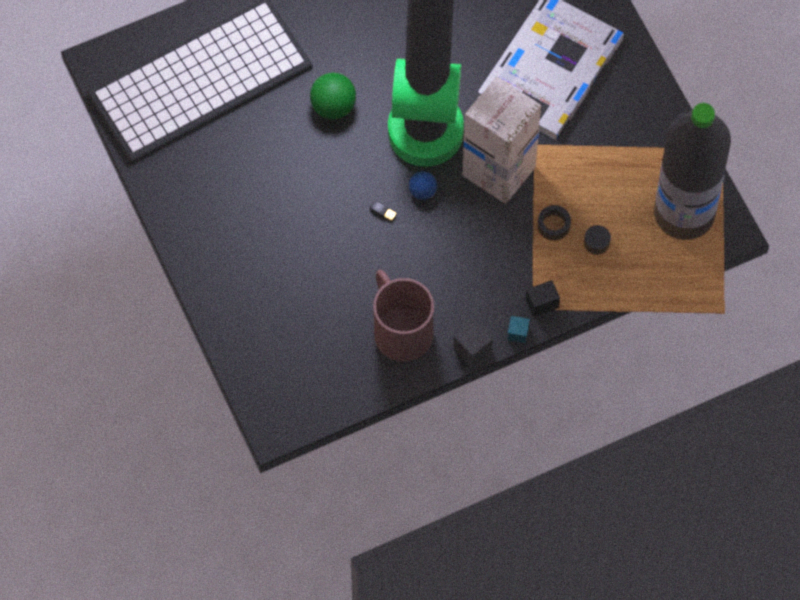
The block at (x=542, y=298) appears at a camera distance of 440 centimeters.
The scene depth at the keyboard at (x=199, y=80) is 456 centimeters.
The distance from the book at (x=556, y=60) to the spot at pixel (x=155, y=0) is 114 centimeters.
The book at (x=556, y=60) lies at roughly 457 centimeters from the camera.
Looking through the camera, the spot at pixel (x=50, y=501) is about 512 centimeters away.
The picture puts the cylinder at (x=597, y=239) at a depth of 446 centimeters.
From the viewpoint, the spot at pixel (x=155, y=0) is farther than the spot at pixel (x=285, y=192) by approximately 98 centimeters.
